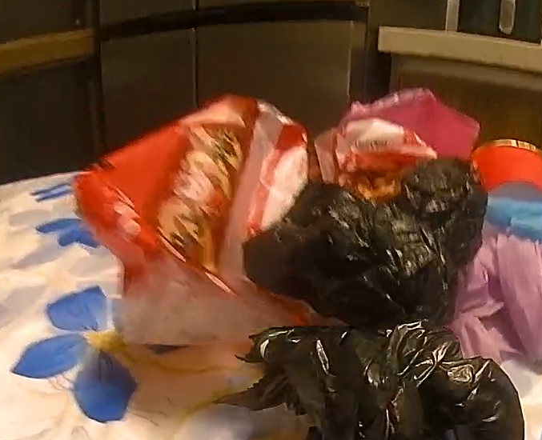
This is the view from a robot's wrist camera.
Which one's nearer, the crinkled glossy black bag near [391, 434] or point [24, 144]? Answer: the crinkled glossy black bag near [391, 434]
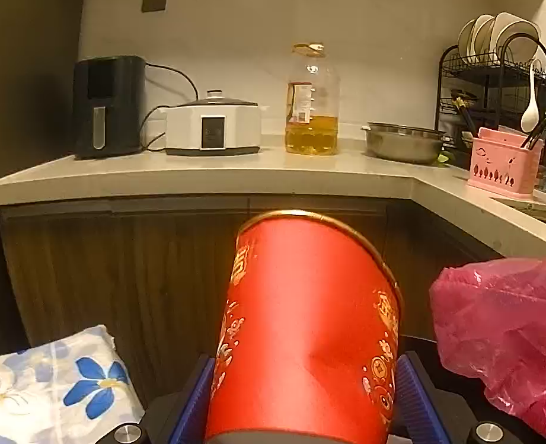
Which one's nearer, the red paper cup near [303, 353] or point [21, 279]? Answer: the red paper cup near [303, 353]
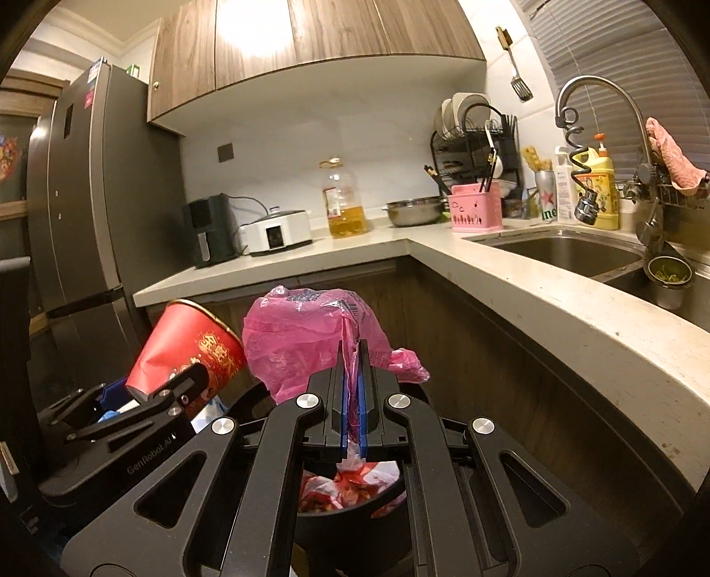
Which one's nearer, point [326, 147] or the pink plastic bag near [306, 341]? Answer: the pink plastic bag near [306, 341]
